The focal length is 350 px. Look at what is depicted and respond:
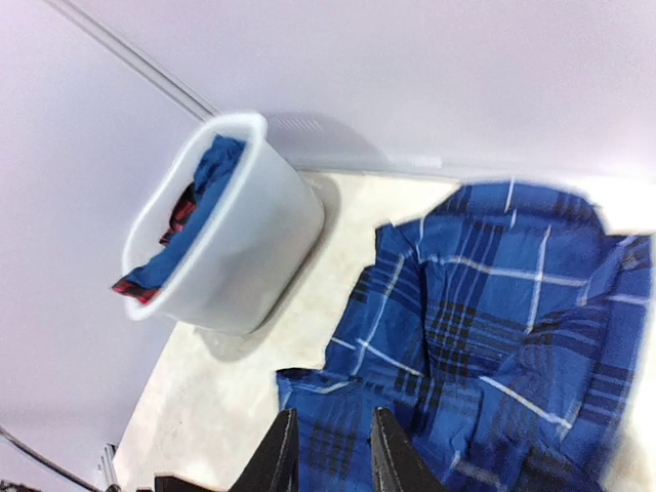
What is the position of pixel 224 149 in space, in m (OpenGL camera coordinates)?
(-0.167, 0.152, -0.527)

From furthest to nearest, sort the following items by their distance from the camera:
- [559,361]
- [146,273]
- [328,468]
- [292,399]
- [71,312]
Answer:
[71,312], [146,273], [292,399], [328,468], [559,361]

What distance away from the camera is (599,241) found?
202 mm

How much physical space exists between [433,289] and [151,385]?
55.8cm

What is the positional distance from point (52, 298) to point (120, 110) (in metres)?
0.36

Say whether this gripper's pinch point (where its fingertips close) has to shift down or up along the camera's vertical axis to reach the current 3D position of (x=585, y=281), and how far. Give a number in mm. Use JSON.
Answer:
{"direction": "up", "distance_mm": 27}

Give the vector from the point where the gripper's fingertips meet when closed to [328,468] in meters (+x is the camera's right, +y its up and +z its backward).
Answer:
(-0.002, -0.109, -0.124)

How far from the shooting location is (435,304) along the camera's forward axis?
0.28 m

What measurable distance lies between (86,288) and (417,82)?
626mm

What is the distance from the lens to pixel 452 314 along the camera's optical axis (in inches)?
10.27

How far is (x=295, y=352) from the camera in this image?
37.7 cm

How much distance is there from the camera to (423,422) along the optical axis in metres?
0.20

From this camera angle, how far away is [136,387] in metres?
0.62

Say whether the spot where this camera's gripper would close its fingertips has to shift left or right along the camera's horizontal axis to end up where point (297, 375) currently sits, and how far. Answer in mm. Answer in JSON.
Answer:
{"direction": "left", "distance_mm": 27}

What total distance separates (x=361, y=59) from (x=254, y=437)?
411 mm

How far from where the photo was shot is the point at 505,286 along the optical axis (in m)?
0.24

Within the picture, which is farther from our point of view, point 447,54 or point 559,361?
point 447,54

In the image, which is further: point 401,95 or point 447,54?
point 401,95

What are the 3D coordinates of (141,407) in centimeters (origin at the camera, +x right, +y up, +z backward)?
(-36.0, -31.2, -55.5)

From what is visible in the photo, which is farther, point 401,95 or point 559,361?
point 401,95

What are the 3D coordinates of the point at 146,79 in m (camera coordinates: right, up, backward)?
(-0.334, 0.301, -0.527)

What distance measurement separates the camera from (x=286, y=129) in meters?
0.52

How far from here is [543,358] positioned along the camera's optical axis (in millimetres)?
174

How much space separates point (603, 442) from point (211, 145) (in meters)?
0.63

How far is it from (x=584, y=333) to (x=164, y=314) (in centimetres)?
37.6

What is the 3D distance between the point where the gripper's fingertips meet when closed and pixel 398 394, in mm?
145

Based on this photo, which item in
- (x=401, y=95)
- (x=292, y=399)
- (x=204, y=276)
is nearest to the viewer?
(x=292, y=399)
